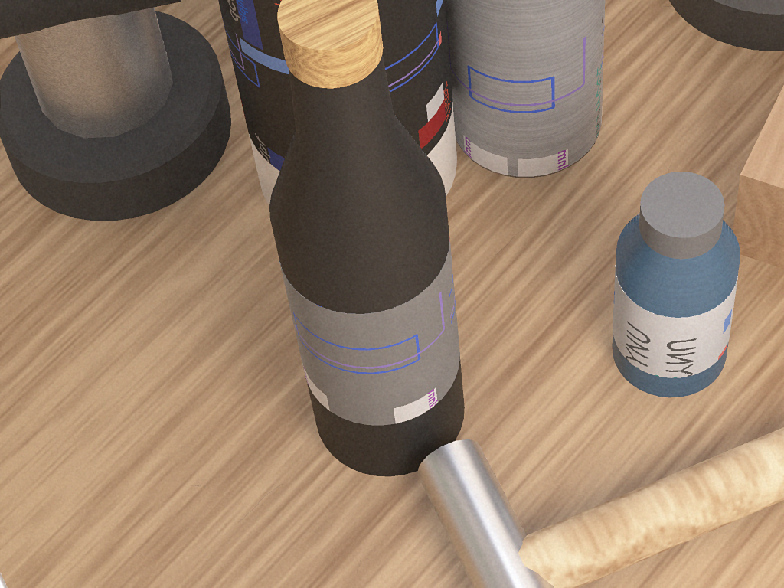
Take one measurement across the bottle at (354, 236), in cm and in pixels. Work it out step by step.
Real size ≈ 5.8 cm
Edges: (275, 244), (448, 227)
Size in pixels = √((448 - 275)² + (244 - 227)²) = 174 px
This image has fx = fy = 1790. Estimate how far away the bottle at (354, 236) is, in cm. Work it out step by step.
Distance = focal length × real size / size in pixels = 1790 × 5.8 / 174 = 59.7 cm
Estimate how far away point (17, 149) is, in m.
0.769
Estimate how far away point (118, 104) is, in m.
0.753
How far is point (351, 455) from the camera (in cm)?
69.7
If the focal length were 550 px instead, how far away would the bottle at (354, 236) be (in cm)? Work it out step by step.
Distance = focal length × real size / size in pixels = 550 × 5.8 / 174 = 18.3 cm
